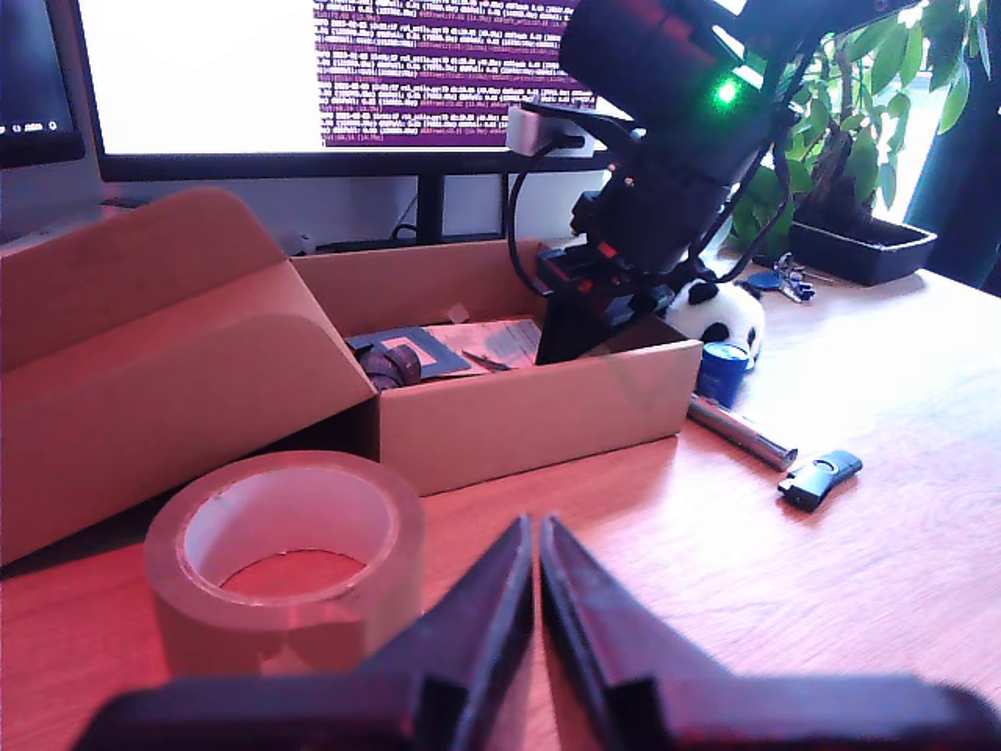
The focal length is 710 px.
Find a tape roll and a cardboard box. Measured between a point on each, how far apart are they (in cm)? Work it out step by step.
Tape roll: at (269, 504), depth ≈ 31.7 cm
Cardboard box: at (247, 351), depth ≈ 30.7 cm
Difference in the image plane ≈ 6.8 cm
Depth difference = 31.7 - 30.7 = 1.0 cm
Distance = √(difference in the image plane² + depth difference²) = √(6.8² + 1.0²) = 6.9 cm
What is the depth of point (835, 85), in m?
0.718
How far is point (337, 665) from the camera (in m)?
0.252
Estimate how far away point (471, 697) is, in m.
0.074
